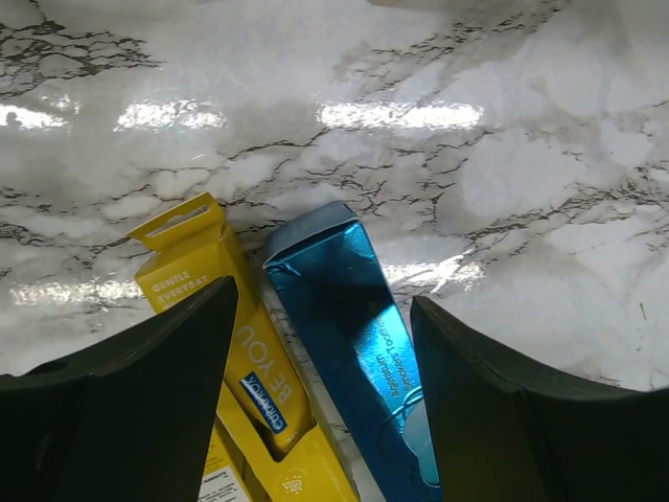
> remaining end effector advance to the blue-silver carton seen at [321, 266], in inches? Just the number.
0.5
